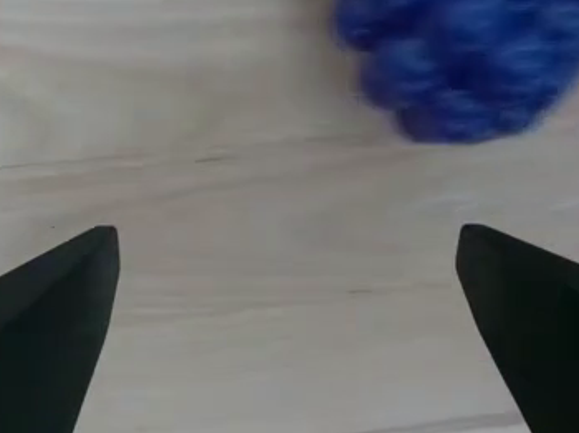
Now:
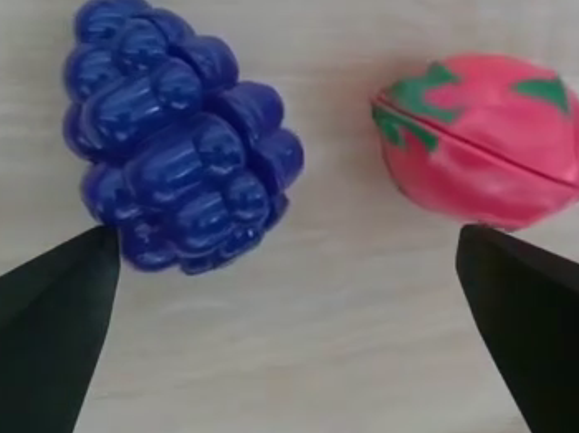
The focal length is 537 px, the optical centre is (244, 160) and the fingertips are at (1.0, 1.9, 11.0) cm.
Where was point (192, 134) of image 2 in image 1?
out of view
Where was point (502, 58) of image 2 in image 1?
out of view
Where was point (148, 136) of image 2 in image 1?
out of view
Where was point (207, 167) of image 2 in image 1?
[515, 5]
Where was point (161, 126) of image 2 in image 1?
out of view
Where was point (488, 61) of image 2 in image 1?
out of view
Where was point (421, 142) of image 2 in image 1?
out of view
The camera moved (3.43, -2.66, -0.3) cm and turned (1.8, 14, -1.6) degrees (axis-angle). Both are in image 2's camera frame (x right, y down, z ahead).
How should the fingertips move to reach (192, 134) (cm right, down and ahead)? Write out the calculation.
In image 1: out of view, so can't triangulate
Depth ~ 11.0 cm
Right of the camera = (x - centre x) * depth / focal length = (192 - 244) * 11.0 / 537 = -1.1 cm
Down from the camera = (y - centre y) * depth / focal length = (134 - 160) * 11.0 / 537 = -0.5 cm
Offset = (right, down, depth) - fingertips = (-1.1, -0.5, 11.0) - (1.0, 1.9, 11.0) = (-2.1, -2.4, 0.0) cm
Between the fingers? no
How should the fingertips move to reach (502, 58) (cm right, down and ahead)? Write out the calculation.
In image 1: out of view, so can't triangulate
Depth ~ 14.3 cm
Right of the camera = (x - centre x) * depth / focal length = (502 - 244) * 14.3 / 537 = 6.9 cm
Down from the camera = (y - centre y) * depth / focal length = (58 - 160) * 14.3 / 537 = -2.7 cm
Offset = (right, down, depth) - fingertips = (6.9, -2.7, 14.3) - (1.0, 1.9, 11.0) = (5.9, -4.6, 3.3) cm
Between the fingers? no
